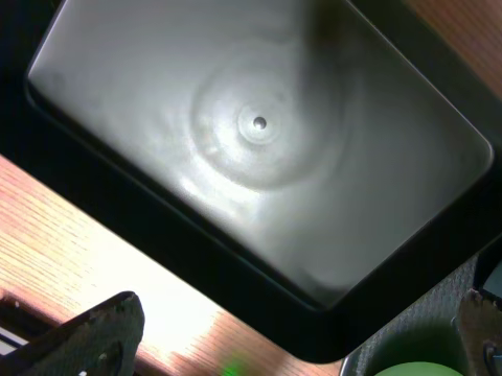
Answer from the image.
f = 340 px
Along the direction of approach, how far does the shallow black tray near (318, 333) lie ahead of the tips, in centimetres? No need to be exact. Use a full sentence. The forward offset of the shallow black tray near (318, 333) from the gripper's fingertips along the approach axis is 10 centimetres.
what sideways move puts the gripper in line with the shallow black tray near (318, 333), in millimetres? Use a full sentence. To line the gripper up with the shallow black tray near (318, 333), it needs to move 12 millimetres right.
